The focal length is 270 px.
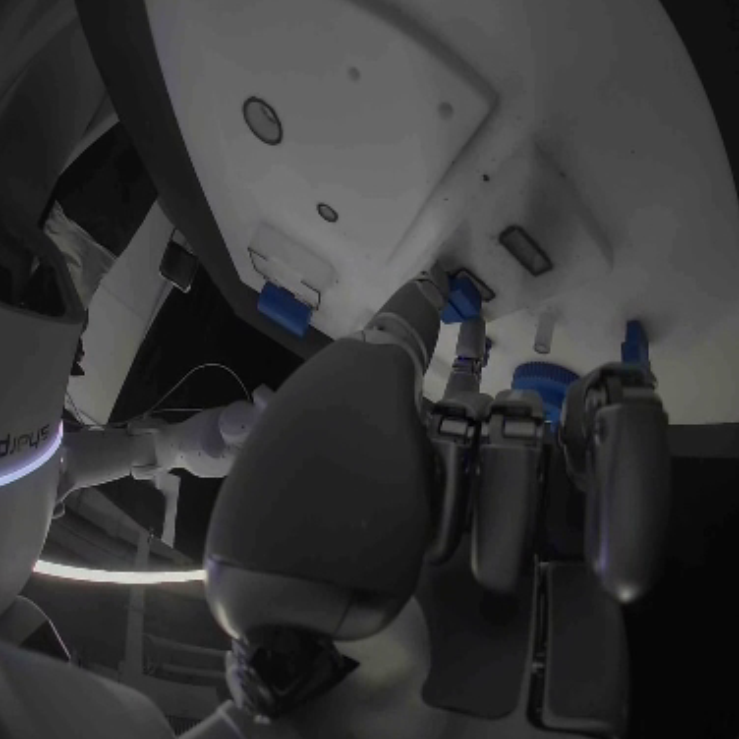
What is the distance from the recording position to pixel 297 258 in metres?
0.194

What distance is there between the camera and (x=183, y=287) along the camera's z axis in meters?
1.229

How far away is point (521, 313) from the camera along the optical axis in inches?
5.29

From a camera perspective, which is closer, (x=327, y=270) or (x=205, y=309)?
(x=327, y=270)

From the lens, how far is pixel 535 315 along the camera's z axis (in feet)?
0.423

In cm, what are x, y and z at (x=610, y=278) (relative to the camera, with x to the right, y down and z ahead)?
(10.2, -3.2, 8.0)

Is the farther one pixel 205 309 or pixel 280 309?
pixel 205 309

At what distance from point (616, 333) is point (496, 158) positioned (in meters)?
0.099

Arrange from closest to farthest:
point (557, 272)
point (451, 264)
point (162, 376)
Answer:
point (557, 272) < point (451, 264) < point (162, 376)

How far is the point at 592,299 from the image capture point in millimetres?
95

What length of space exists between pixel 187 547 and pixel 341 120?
5.940 feet

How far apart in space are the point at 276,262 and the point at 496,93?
0.568 feet

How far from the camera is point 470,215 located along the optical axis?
0.299 feet

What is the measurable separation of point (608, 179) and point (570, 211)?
1.6 centimetres

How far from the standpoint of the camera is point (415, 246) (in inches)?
5.38

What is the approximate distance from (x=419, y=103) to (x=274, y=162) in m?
0.084

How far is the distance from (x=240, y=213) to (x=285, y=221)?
2.13 inches

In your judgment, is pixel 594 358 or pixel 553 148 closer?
pixel 553 148

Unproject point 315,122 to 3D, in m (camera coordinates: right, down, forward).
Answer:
(-0.023, -0.077, 0.086)

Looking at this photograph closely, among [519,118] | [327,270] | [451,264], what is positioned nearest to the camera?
[519,118]

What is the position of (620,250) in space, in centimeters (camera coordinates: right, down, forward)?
(9.5, -3.7, 6.8)

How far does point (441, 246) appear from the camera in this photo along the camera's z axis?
11.4 cm

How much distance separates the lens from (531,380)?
0.550ft
